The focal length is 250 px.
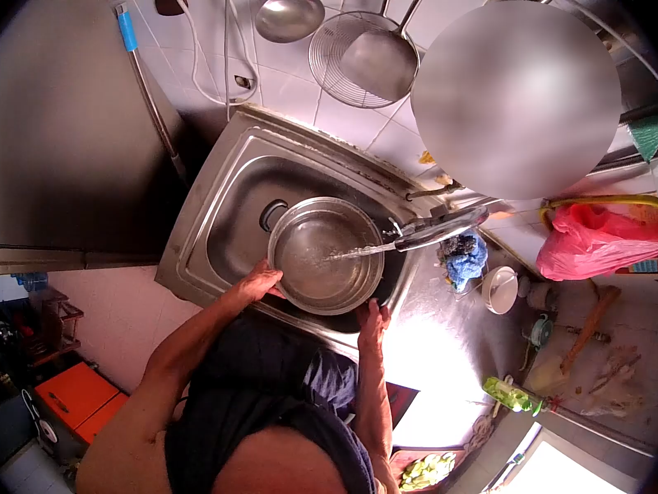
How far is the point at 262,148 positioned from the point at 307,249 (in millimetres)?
326

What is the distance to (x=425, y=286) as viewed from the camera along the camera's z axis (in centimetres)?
68.9

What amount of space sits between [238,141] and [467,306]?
2.791 feet

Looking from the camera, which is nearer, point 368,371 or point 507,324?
point 368,371

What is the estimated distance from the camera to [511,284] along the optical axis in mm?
675

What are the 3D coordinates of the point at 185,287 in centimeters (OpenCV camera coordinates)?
(-37.9, 10.4, 58.5)

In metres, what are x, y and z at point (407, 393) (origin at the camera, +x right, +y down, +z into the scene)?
(0.279, 0.504, 0.744)

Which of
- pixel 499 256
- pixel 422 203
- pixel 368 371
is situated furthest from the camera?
pixel 499 256

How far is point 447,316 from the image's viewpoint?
0.701 metres

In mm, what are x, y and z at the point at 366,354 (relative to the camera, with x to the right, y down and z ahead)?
(86, 240, 530)

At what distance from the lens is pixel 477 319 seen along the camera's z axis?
72.1 cm

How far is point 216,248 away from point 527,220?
0.878 m

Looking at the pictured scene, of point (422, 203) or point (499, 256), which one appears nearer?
point (422, 203)

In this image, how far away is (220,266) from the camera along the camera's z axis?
69.8cm

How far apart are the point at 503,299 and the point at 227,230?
91.1cm

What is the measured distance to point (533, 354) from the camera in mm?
731

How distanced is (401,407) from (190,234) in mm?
863

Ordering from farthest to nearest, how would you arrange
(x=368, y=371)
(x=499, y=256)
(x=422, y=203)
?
(x=499, y=256) > (x=422, y=203) > (x=368, y=371)

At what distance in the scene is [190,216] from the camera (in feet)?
1.953

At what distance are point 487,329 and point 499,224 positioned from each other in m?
0.364

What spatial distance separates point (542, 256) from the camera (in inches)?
17.90

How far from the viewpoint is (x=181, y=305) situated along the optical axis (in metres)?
1.260

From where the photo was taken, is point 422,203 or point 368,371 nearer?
point 368,371
